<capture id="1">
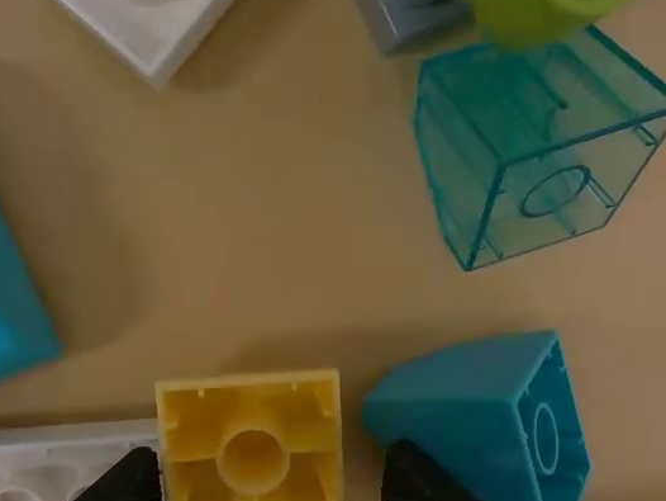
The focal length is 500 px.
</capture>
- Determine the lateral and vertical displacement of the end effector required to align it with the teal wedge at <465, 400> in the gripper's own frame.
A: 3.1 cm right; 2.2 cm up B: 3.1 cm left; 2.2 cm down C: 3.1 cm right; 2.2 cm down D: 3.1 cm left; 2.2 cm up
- A
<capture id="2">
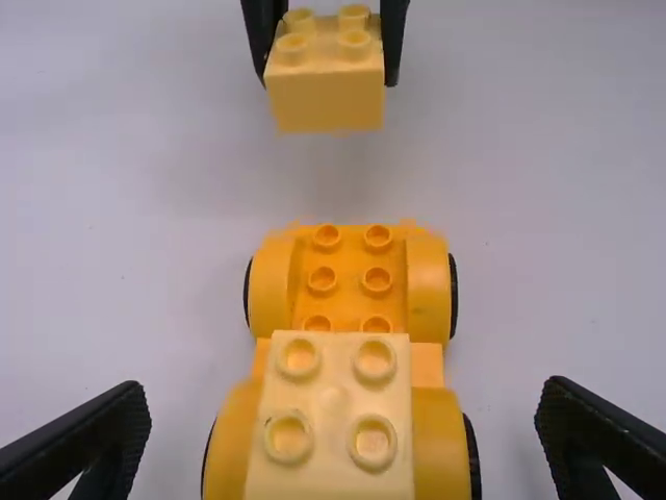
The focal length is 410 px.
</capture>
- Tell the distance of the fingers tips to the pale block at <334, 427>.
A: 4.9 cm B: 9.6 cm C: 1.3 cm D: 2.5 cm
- C
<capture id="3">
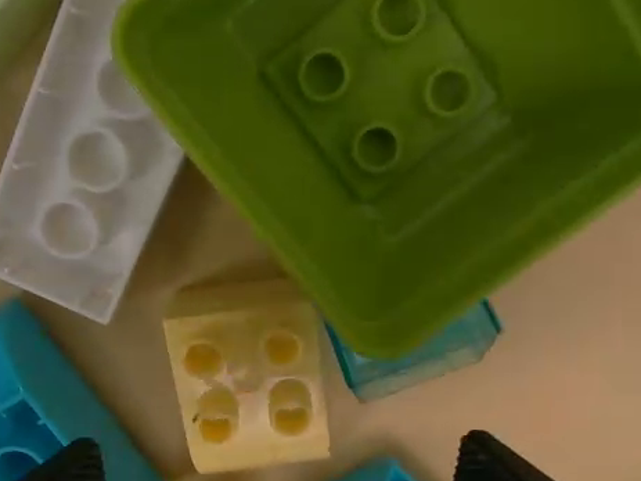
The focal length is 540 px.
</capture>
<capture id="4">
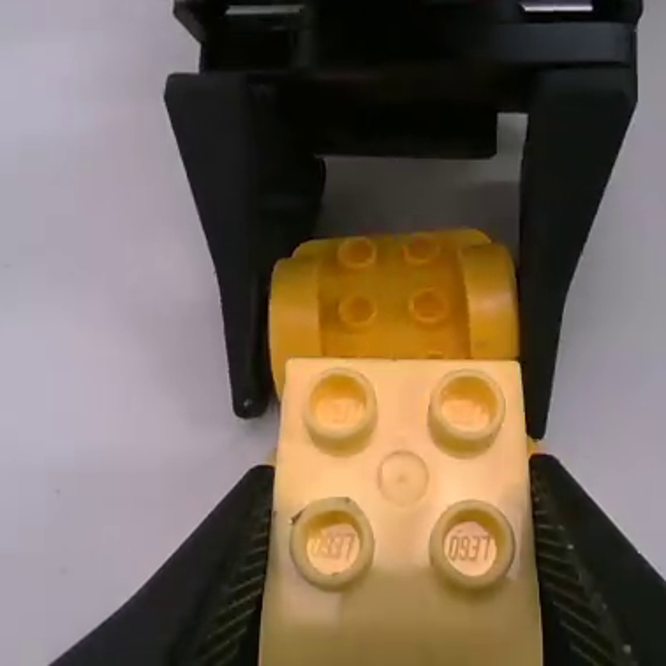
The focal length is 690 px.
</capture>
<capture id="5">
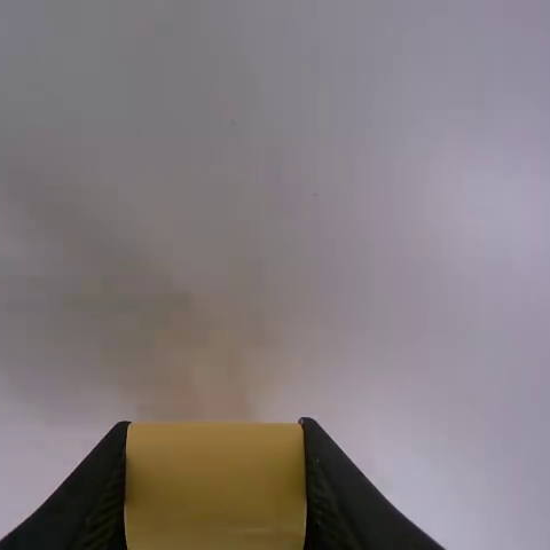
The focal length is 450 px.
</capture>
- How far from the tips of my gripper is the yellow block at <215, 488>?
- 1.5 cm.
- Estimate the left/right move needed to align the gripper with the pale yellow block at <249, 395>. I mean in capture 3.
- 0.7 cm left.
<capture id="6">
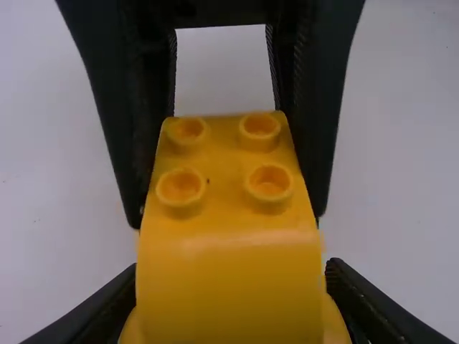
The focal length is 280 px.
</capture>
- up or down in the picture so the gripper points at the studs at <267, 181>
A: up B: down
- A
